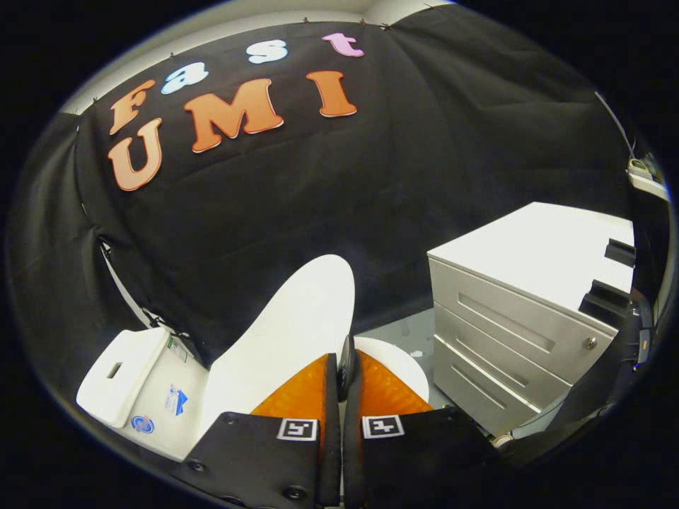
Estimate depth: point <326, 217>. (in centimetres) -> I'd say 99.7 centimetres.
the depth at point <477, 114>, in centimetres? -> It's about 86.6 centimetres away.
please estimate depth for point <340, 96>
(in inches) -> Roughly 30.1 inches from the viewpoint.
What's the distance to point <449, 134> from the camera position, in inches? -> I'd estimate 36.0 inches.
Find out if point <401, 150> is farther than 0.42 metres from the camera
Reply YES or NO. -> YES
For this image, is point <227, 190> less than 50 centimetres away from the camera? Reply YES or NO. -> NO
